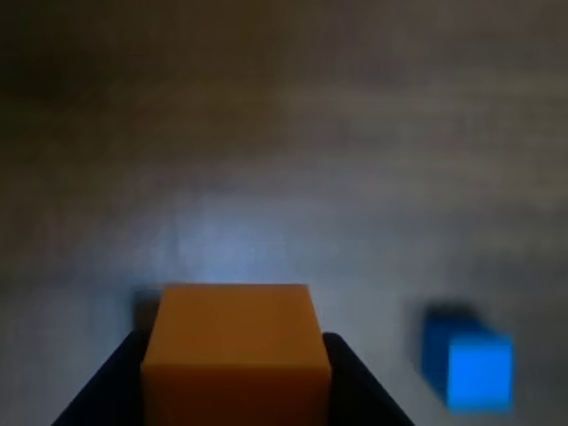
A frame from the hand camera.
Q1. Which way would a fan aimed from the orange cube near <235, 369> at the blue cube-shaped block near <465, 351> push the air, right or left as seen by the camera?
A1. right

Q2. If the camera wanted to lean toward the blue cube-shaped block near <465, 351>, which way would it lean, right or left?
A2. right

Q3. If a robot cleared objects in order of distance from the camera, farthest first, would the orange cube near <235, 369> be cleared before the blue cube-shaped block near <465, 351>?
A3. no

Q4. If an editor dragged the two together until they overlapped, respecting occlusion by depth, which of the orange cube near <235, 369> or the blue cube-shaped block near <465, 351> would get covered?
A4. the blue cube-shaped block

